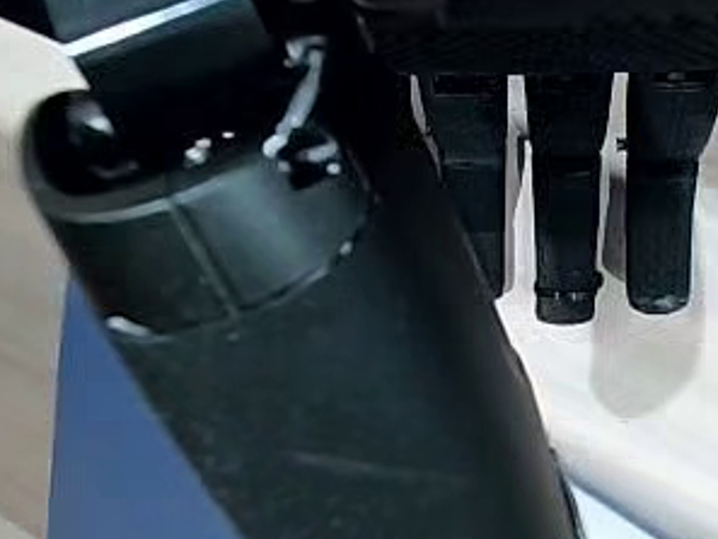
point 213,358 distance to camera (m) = 0.055
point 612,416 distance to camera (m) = 0.197
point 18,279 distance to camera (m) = 0.321
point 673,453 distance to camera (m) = 0.192
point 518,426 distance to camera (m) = 0.063
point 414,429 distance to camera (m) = 0.057
